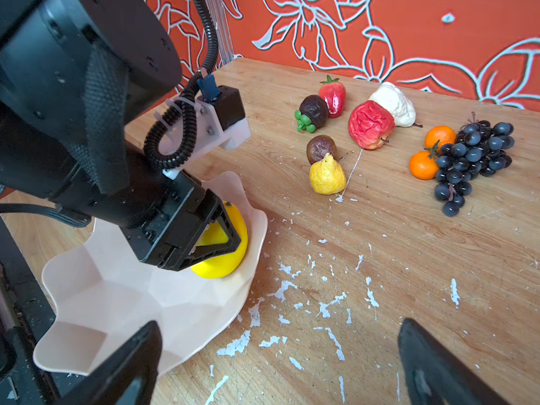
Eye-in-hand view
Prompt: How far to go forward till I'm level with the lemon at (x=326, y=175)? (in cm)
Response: 26.7 centimetres

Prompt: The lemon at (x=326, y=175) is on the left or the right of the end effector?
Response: right

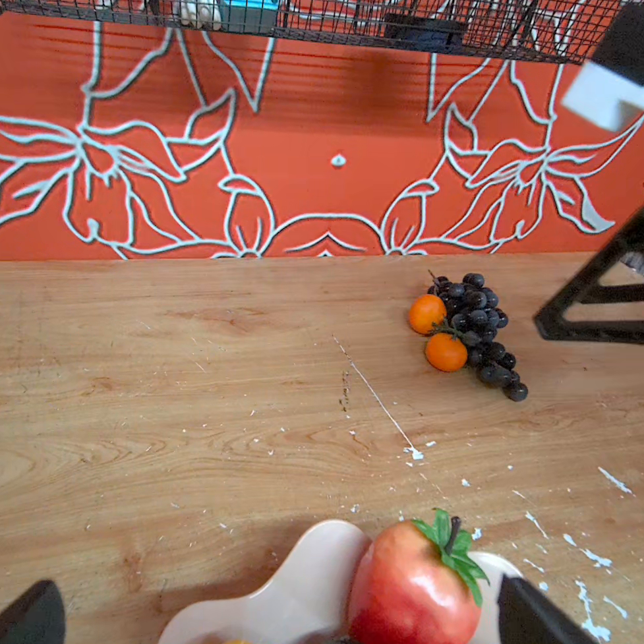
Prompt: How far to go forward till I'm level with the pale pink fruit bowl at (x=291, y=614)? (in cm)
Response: 9.6 centimetres

